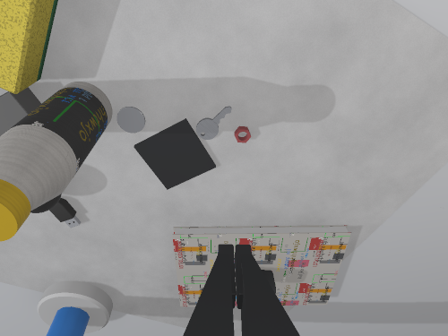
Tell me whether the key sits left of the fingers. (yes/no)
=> yes
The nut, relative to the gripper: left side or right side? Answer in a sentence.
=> Horizontally, the nut is offset from the gripper to the right.
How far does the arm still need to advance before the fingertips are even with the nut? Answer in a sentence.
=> The fingertips would come level with the nut after a forward move of 0.138 m.
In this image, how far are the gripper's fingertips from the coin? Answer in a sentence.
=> Measured from the fingertips, the coin is 0.161 m away.
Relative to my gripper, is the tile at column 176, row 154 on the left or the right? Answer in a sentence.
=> The tile at column 176, row 154 is positioned to the gripper's left.
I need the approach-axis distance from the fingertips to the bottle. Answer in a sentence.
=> Only counting the approach direction, the bottle is forward of the fingertip plane by 0.030 m.
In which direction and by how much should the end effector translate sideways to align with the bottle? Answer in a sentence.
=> Seen from the wrist camera, the bottle is offset from the fingertips by 0.106 m to the left.
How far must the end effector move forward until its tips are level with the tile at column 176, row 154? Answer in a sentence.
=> The axial distance from the jaws to the tile at column 176, row 154 is 0.136 m.
